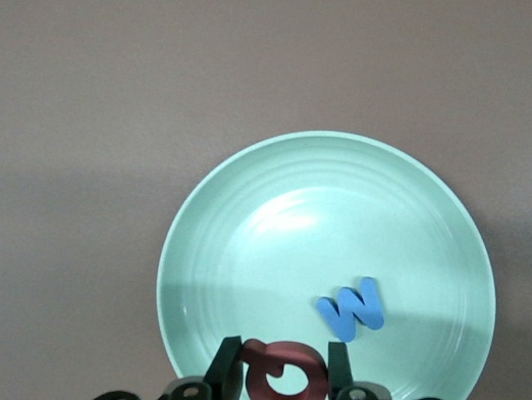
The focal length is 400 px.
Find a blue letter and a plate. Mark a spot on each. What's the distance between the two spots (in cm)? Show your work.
Blue letter: pixel (352, 306), depth ≈ 24.5 cm
Plate: pixel (286, 232), depth ≈ 25.4 cm
Gap across the image ≈ 6.2 cm
Depth gap = 25.4 − 24.5 = 0.9 cm
Distance = √(gap across the image² + depth gap²) = √(6.2² + 0.9²) = 6.3 cm
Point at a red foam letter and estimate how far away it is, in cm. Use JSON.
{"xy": [293, 354], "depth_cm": 15.5}
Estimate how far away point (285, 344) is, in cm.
16.2
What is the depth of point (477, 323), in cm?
22.3
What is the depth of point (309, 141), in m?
0.232
